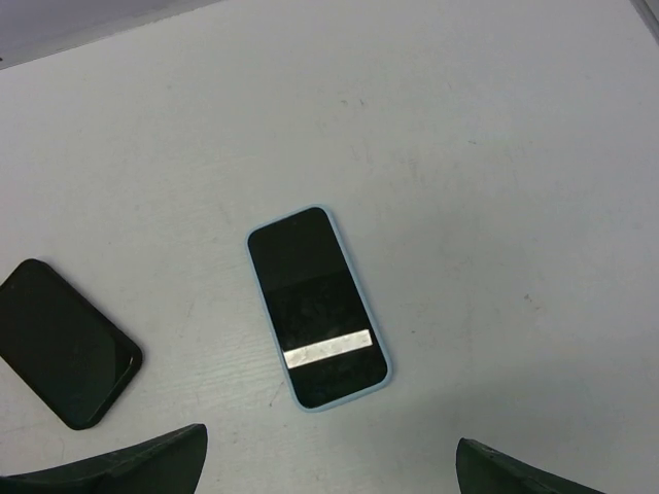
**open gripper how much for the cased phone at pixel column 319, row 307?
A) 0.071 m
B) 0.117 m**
A) 0.071 m

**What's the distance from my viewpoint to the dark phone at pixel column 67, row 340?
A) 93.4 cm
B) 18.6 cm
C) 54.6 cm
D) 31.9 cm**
D) 31.9 cm

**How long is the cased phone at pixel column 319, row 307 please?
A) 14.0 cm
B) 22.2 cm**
A) 14.0 cm

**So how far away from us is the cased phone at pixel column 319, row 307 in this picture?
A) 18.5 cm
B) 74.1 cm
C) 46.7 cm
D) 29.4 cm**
D) 29.4 cm

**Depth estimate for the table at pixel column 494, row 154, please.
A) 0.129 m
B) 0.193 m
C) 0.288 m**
C) 0.288 m

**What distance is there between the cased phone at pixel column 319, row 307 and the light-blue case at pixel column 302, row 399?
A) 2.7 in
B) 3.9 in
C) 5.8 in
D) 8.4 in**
A) 2.7 in

